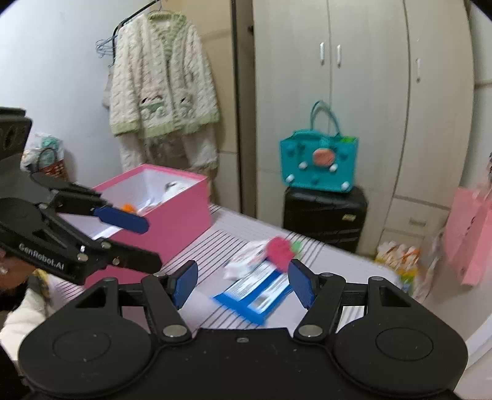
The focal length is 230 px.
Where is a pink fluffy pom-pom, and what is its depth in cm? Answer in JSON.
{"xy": [278, 249], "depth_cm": 34.2}
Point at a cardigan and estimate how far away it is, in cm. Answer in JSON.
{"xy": [160, 86], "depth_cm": 87.8}
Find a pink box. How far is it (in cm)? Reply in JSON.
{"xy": [181, 222], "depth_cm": 39.2}
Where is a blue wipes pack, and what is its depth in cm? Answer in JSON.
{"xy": [255, 295], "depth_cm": 30.3}
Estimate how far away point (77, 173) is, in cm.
121.9
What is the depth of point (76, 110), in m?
1.060
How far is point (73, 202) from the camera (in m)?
0.168
